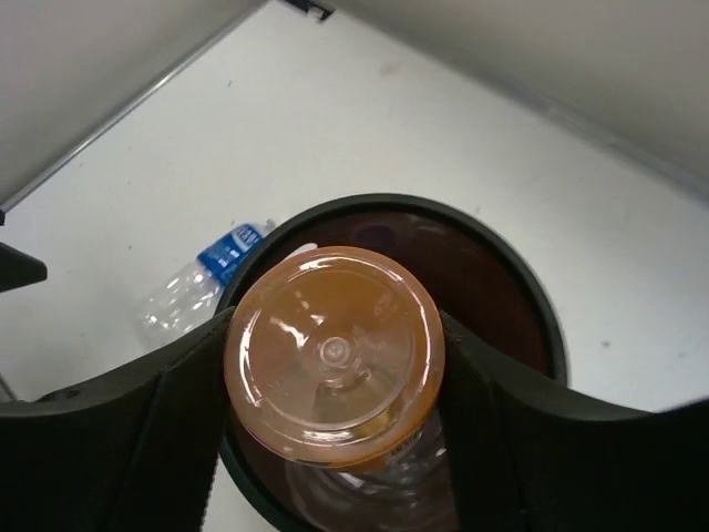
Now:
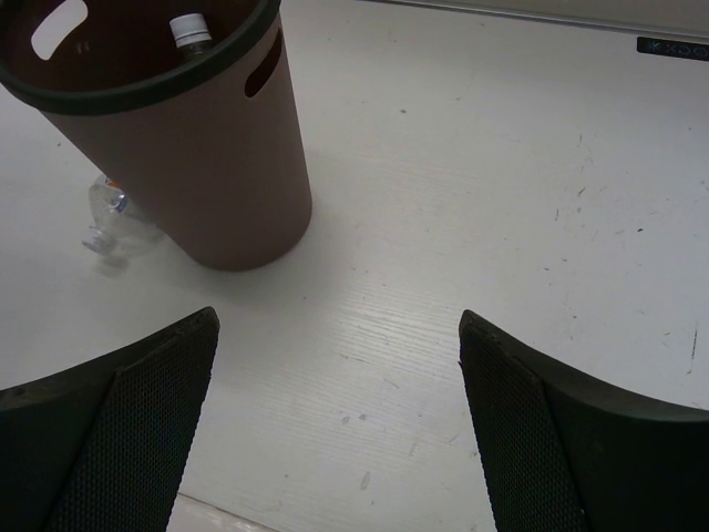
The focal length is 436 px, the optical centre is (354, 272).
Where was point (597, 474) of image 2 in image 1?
on the gripper
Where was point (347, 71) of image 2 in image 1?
[558, 255]
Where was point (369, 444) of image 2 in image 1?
out of view
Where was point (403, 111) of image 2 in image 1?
[608, 343]
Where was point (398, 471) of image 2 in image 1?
out of view
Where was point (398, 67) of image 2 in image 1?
[621, 273]
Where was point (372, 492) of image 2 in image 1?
out of view
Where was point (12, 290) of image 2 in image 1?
hidden
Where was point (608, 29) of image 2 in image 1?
out of view
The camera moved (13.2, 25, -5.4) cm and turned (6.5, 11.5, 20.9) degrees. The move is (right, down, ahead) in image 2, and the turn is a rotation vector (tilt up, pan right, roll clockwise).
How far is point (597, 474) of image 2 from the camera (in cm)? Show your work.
Match in image 1: it moves with the camera, so can't triangulate
Depth by eye ≈ 6.2 cm
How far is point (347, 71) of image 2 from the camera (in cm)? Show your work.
Match in image 1: (558, 255)
Lens distortion: small
Without the rotation = (558, 255) rotated by (-6.5, -11.5, -20.9) degrees = (451, 252)
Shift in y = 252 - 71 = 181 px
Pixels from centre = 252 - 272 = -20 px
Depth = (focal length × move down - pixels from centre × move ahead) / shift = (436 × 25 - (-20) × (-5.4)) / 181 = (10900 - 108) / 181 = 10792 / 181 = 59.6 cm
